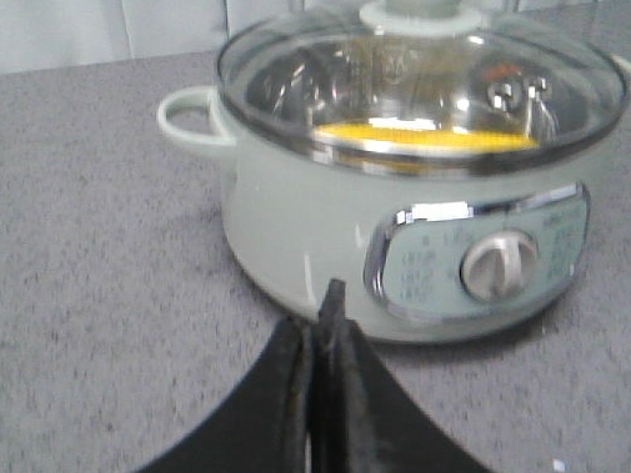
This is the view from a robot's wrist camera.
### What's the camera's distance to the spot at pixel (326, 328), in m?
0.121 m, roughly.

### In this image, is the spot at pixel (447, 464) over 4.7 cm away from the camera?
Yes.

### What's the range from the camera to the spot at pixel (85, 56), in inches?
That's 28.4 in.

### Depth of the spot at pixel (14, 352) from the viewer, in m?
Depth: 0.375 m.

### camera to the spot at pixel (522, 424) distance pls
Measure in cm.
Estimated at 32.6 cm.

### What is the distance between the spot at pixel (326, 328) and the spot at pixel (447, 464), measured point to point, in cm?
Around 5.2 cm, point to point.

